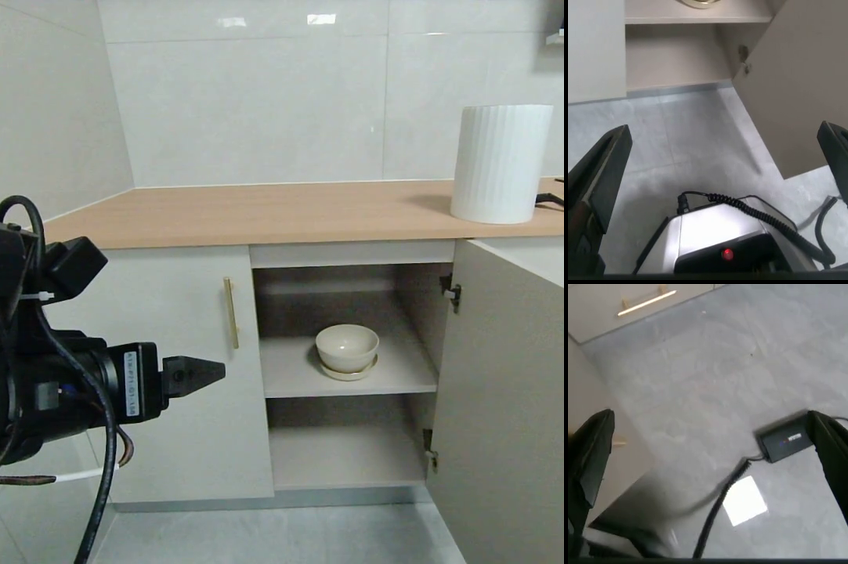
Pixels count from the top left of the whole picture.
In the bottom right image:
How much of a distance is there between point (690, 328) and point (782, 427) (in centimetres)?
42.9

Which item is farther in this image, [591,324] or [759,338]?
[759,338]

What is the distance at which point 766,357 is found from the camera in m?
0.83

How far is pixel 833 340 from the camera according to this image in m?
0.85

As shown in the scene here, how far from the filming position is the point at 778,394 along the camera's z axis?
824mm

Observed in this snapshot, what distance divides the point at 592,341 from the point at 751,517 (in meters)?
0.73

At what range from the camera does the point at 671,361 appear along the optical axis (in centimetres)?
80.4

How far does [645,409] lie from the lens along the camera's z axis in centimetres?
77.8

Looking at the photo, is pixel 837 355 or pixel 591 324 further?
pixel 837 355

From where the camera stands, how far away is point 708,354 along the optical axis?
82.1 cm

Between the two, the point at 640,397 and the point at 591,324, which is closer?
the point at 591,324

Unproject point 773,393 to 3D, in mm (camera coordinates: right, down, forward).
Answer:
(208, -98, 824)

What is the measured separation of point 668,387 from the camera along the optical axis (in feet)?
2.62

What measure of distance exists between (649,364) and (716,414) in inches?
10.36

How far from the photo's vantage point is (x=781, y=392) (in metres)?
0.82

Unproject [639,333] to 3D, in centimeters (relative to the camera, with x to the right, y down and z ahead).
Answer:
(-21.5, -28.2, 77.4)

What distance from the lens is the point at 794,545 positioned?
2.620 ft

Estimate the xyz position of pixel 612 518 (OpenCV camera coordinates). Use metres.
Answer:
(-0.289, 0.284, 0.742)

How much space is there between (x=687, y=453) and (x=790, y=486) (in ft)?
1.11

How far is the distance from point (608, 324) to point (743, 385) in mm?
433

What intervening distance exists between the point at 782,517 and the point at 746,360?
0.51 metres
